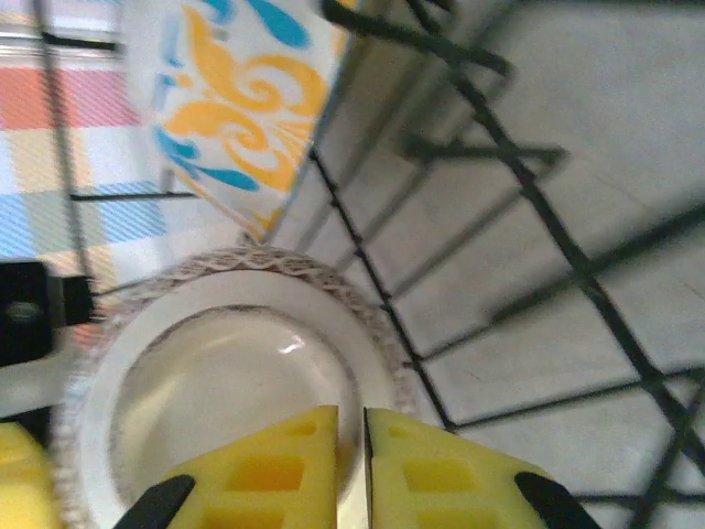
Work out how far the point at (514, 27) is from the camera's viewpoint. No need to be exact. Say it as you would aloud. thirteen centimetres
How much distance lies between the point at (344, 249) and the point at (686, 486), point to point? No need to be exact. Say it as you would aloud. sixteen centimetres
Would you say the point at (550, 345) or the point at (54, 224) is farther from the camera? the point at (54, 224)
Estimate depth: the point at (652, 36). No need to be exact. Say it as you would aloud. ten centimetres
The point at (100, 21) and the point at (344, 249): which one is nearer to the camera? the point at (344, 249)
What's the depth of the point at (686, 486) in this frame? No need to be exact. Say it as you would aloud. eleven centimetres
Between the point at (652, 36) and the point at (514, 27), how far is it? No need to be exact. Say it as you would aloud. four centimetres
